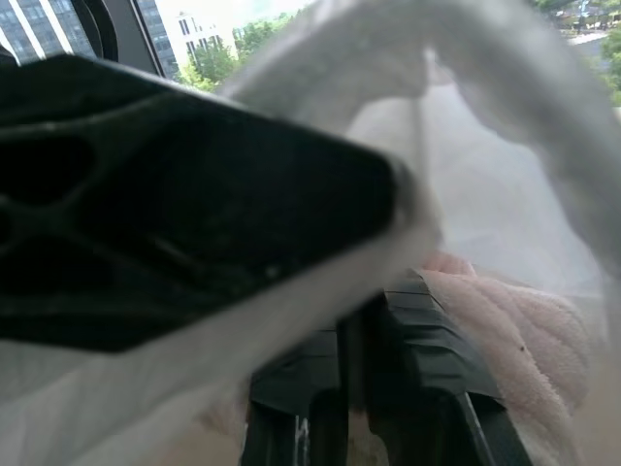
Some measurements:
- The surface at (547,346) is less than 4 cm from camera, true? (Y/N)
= N
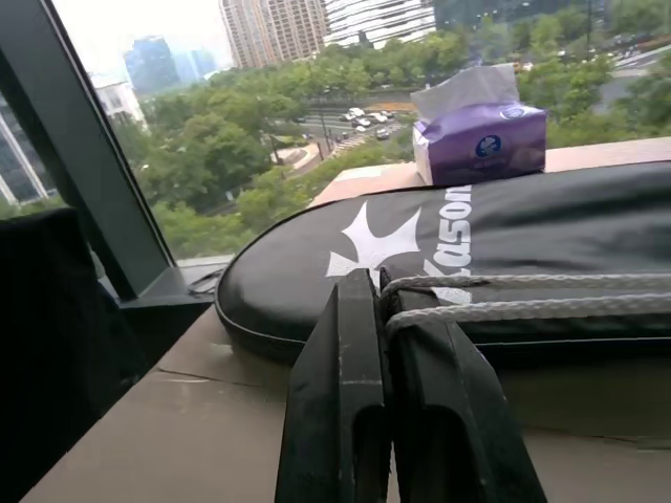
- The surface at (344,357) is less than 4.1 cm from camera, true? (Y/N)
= N
